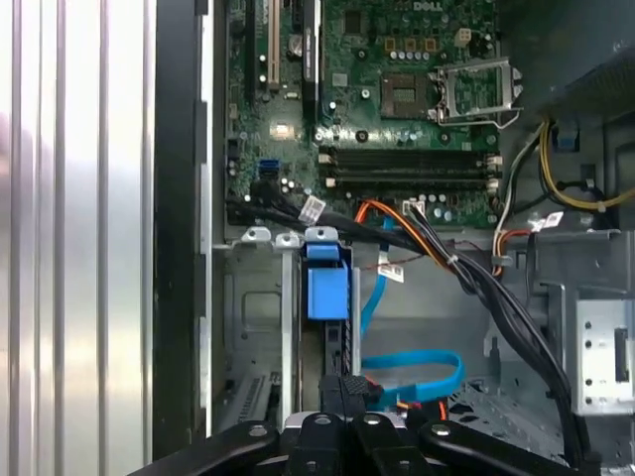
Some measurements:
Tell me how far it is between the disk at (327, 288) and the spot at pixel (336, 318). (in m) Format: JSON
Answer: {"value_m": 0.017}
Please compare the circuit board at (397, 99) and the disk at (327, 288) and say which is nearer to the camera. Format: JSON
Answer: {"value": "disk"}
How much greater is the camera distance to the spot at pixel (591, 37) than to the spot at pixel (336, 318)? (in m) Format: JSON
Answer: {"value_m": 0.042}
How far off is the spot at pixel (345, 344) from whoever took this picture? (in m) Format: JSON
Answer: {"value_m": 0.216}
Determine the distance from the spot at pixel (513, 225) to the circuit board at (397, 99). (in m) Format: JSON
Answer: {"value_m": 0.157}
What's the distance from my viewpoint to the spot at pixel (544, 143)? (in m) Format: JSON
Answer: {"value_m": 0.336}
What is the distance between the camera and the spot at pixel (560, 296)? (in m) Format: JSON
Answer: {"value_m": 0.270}
